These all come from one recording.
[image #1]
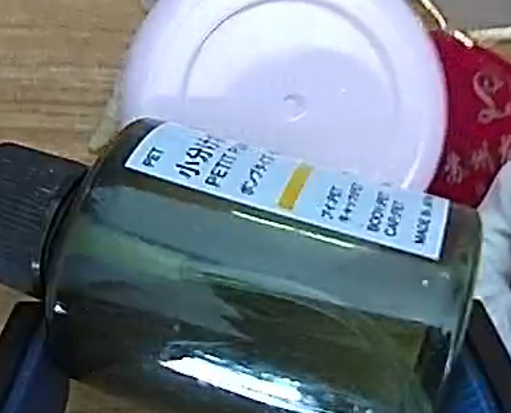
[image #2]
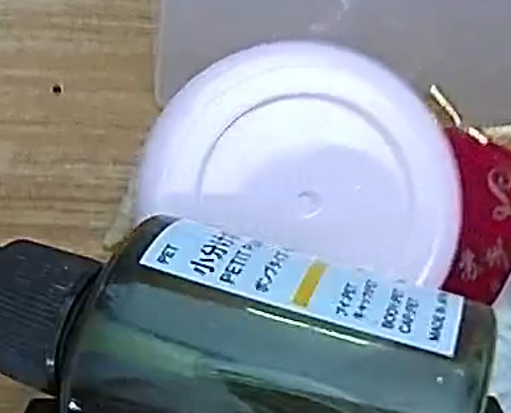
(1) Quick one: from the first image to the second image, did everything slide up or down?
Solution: Down
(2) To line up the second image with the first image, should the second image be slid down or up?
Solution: Up
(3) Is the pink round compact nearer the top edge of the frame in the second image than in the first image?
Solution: No
